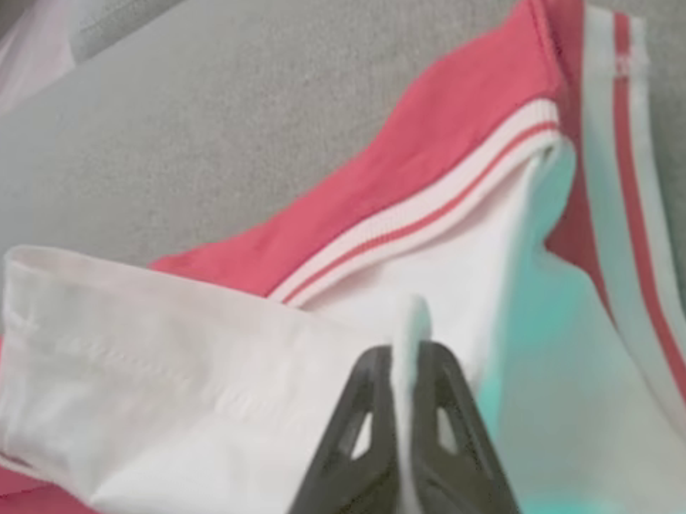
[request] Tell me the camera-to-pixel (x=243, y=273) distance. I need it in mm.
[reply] 189 millimeters
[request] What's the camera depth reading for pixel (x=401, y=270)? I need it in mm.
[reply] 142 millimeters
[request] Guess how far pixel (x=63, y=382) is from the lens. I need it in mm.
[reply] 157 millimeters
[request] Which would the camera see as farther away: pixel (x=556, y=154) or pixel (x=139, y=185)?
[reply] Pixel (x=139, y=185)
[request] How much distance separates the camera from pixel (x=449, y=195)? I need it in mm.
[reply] 141 millimeters
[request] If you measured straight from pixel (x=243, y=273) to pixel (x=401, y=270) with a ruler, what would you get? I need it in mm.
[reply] 61 millimeters
